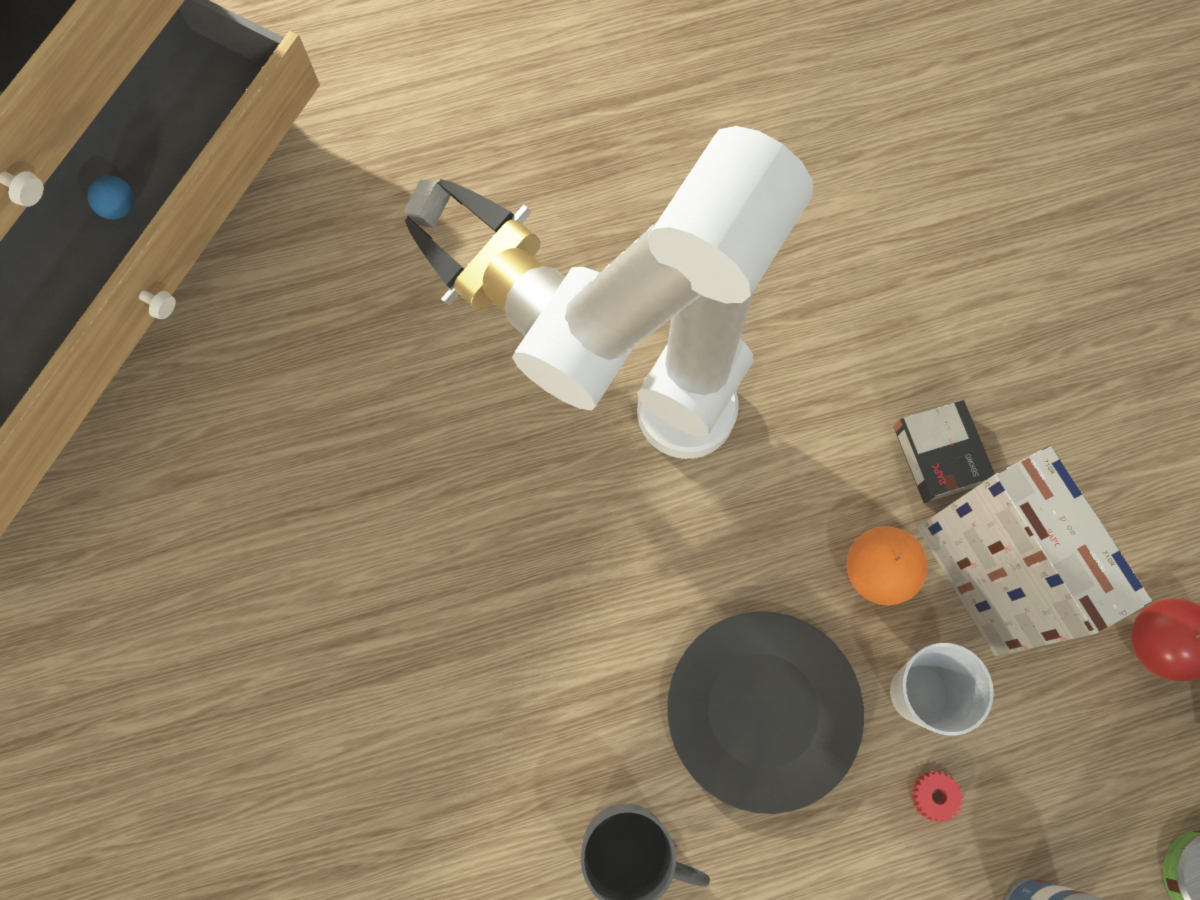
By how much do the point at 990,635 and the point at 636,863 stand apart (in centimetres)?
41.3

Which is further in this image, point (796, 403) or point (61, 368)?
point (796, 403)

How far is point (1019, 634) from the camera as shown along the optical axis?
99.9cm

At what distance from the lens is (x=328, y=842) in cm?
103.1

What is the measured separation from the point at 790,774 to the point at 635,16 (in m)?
0.876

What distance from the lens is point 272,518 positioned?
3.658 feet

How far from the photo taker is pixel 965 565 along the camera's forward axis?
104.1 cm

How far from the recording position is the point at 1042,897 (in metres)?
0.948

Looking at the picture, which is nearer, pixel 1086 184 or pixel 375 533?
pixel 375 533

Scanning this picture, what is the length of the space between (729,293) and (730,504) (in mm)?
428

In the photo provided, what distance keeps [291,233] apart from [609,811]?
0.710 metres

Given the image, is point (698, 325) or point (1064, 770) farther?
point (1064, 770)

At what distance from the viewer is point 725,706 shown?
3.484 ft

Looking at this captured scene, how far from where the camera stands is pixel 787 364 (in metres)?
1.162

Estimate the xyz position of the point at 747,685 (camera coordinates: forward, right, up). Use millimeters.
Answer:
(1067, 147, -234)

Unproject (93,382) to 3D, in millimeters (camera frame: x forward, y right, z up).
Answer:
(1025, -484, 65)

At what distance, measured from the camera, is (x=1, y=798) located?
104.1cm

